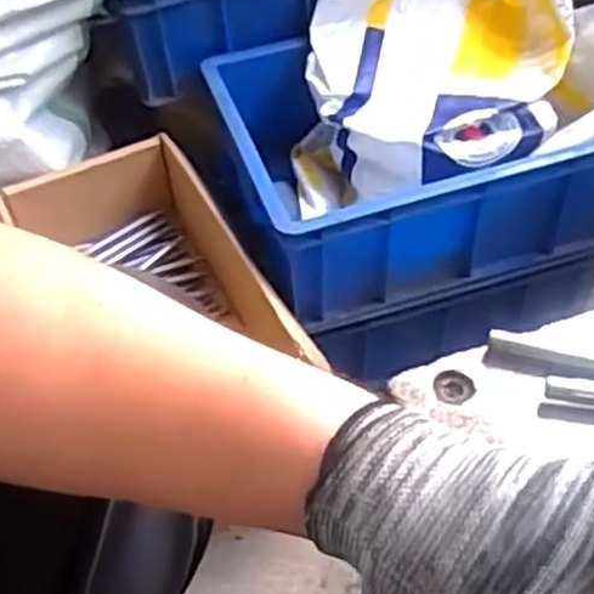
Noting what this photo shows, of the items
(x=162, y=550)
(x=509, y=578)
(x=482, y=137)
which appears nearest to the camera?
(x=509, y=578)

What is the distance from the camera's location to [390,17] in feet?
3.19

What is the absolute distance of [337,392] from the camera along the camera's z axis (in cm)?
31.4

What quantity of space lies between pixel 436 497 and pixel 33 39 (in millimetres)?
755

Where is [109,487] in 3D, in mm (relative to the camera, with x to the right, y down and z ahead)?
(-74, 76, 346)

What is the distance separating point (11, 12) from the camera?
848 millimetres

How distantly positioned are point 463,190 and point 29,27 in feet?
1.46

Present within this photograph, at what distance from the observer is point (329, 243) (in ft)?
2.68

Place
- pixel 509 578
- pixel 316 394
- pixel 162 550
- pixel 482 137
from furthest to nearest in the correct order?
pixel 482 137 > pixel 162 550 > pixel 316 394 > pixel 509 578

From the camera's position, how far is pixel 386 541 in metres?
0.27

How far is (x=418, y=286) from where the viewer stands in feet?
2.98

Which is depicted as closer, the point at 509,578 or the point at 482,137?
the point at 509,578

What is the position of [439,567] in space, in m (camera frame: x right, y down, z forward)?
(0.041, 0.078, 0.252)

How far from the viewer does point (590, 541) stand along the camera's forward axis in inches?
9.49

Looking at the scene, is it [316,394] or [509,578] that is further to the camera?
[316,394]

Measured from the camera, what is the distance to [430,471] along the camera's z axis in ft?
0.90

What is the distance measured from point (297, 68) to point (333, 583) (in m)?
0.55

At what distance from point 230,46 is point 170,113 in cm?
15.7

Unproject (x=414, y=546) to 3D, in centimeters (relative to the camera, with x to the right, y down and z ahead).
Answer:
(3.4, 7.3, 25.9)

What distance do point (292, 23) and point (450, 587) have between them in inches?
31.77

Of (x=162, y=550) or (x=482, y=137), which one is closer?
(x=162, y=550)

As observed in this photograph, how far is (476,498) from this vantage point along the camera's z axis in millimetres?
259

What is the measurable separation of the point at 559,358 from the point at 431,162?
1.460 feet
